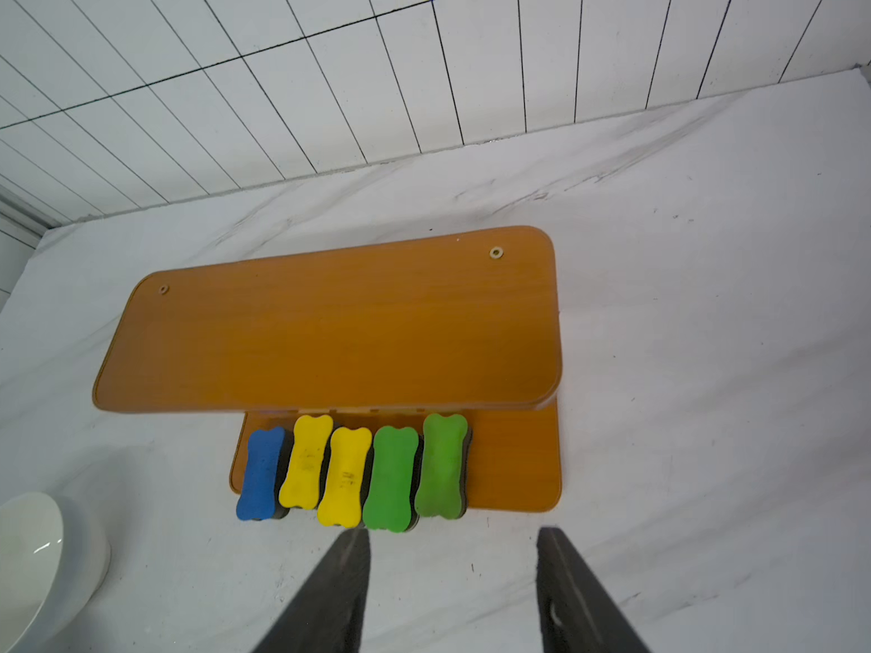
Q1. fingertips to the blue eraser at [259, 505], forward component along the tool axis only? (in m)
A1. about 0.155 m

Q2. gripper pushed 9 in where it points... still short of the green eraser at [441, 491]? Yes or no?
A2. no

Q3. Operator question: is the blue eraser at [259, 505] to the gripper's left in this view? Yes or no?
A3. yes

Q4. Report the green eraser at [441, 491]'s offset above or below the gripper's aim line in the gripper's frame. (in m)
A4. down 0.134 m

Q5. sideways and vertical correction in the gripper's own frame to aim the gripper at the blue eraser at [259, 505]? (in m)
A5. left 0.161 m / down 0.169 m

